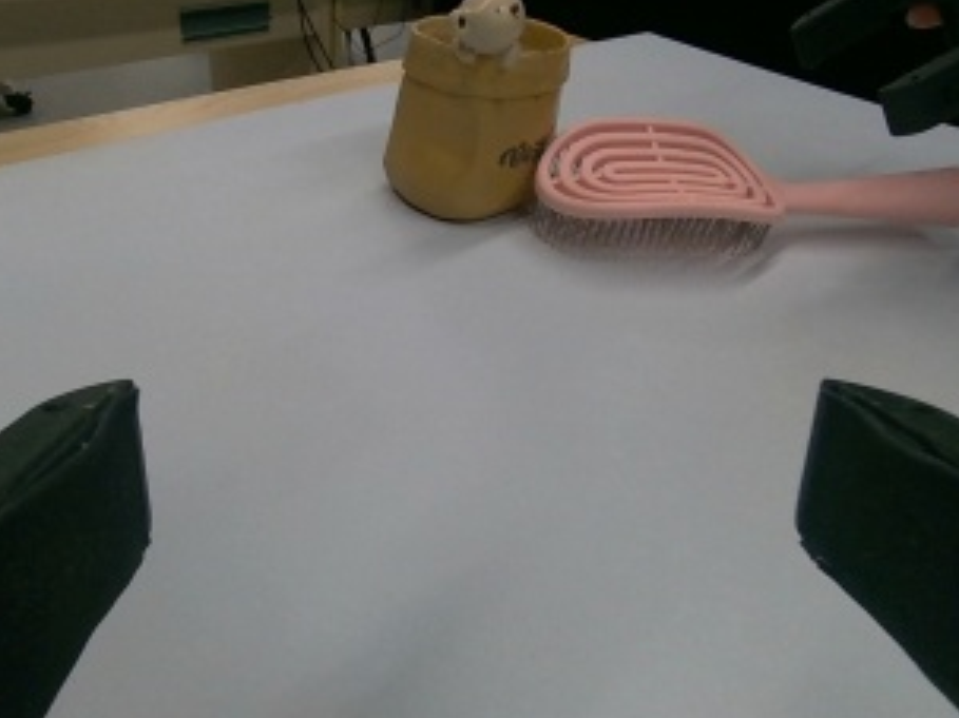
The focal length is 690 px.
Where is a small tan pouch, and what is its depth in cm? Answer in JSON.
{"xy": [476, 109], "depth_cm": 29.6}
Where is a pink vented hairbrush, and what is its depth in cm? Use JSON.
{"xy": [650, 188], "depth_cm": 30.8}
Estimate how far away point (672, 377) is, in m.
0.254
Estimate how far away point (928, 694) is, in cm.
16.5
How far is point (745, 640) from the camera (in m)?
0.172
